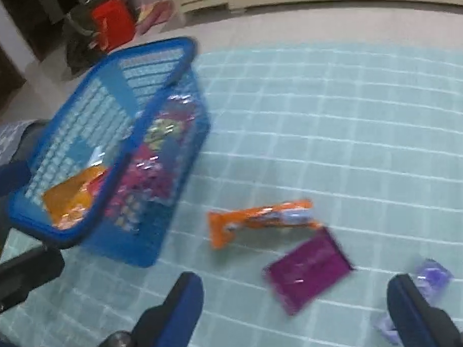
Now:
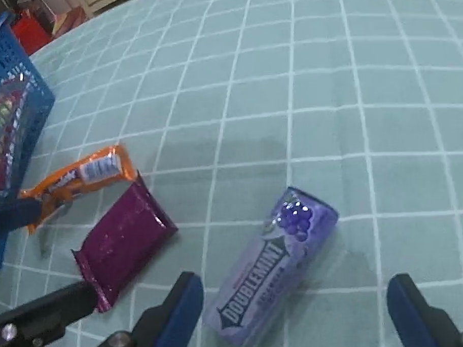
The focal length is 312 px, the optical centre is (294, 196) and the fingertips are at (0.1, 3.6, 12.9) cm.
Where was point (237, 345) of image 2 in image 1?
[393, 341]
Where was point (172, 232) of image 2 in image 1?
[351, 270]
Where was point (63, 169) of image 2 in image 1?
[262, 207]
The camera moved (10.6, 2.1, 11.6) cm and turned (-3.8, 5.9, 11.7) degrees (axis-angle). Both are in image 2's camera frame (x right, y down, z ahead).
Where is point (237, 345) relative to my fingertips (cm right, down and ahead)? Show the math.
In image 1: (393, 341)
Lens distortion: too large to triangulate
Depth ≈ 12.5 cm
Right of the camera ≈ -2.5 cm
Down from the camera ≈ 6.6 cm
From the fingertips = (right, down, depth) - fingertips = (-2.5, 6.6, 12.5) - (0.1, 3.6, 12.9) = (-2.6, 3.0, -0.4) cm
Between the fingers? no
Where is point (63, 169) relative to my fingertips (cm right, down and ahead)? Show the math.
In image 1: (262, 207)
Lens distortion: too large to triangulate
Depth ≈ 17.9 cm
Right of the camera ≈ -16.8 cm
Down from the camera ≈ -1.9 cm
From the fingertips = (right, down, depth) - fingertips = (-16.8, -1.9, 17.9) - (0.1, 3.6, 12.9) = (-16.9, -5.5, 5.0) cm
Between the fingers? no
